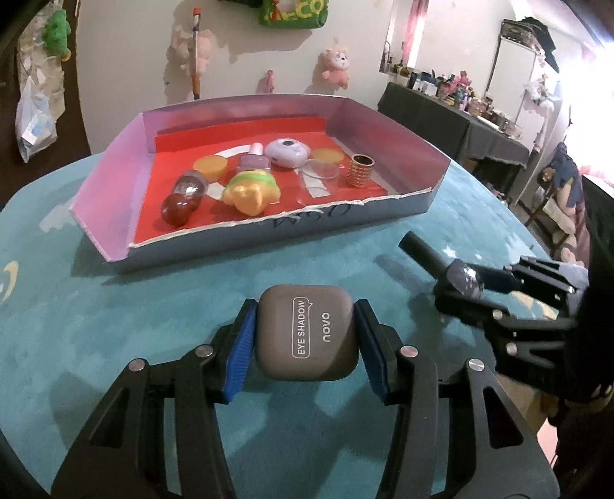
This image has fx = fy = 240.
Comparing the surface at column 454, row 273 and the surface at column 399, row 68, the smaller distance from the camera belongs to the surface at column 454, row 273.
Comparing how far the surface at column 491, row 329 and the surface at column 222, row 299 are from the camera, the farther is the surface at column 222, row 299.
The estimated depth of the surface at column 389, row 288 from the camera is 0.165 m.
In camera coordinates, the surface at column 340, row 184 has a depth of 0.250 m.
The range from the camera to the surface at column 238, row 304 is 0.143 m.
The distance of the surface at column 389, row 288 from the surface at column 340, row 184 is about 0.132 m.
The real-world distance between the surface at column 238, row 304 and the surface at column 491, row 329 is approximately 0.158 m.
